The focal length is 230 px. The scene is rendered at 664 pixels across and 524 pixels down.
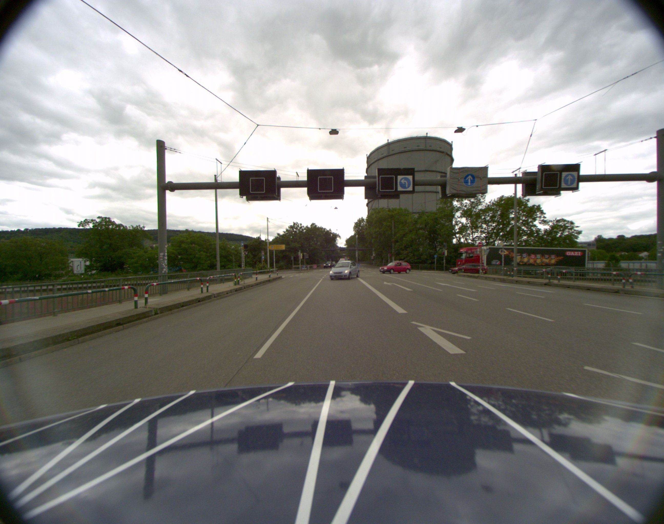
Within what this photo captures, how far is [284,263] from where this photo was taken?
53.4 m

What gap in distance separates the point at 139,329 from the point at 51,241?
198 feet

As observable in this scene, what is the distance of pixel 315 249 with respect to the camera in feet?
223

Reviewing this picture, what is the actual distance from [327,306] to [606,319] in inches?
335

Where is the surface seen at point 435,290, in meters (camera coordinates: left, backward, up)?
(-6.05, -13.80, -1.51)

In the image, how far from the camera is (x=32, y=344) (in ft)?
14.6

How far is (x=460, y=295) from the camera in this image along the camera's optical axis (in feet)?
39.0

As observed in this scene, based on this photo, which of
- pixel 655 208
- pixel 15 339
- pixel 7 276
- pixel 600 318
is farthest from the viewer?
pixel 7 276

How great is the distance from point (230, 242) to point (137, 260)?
591 inches

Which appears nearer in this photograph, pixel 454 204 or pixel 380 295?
pixel 380 295

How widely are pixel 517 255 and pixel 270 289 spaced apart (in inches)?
1112

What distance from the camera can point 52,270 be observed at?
44.5 metres

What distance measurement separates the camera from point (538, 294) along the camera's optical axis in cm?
1208

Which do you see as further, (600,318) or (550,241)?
(550,241)

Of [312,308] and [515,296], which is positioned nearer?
[312,308]

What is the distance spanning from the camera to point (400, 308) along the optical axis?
27.6 feet

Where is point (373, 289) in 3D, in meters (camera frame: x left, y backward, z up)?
(-2.48, -14.38, -1.52)

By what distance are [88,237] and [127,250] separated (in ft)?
19.4

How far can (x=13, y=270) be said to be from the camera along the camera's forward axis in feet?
127

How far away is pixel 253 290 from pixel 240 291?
5.47 feet

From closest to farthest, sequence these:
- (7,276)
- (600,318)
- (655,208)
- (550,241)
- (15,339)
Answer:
1. (15,339)
2. (600,318)
3. (655,208)
4. (550,241)
5. (7,276)

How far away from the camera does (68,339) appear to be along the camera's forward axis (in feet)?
15.8

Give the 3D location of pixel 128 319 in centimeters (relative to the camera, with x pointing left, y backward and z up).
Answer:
(556, -634, -150)
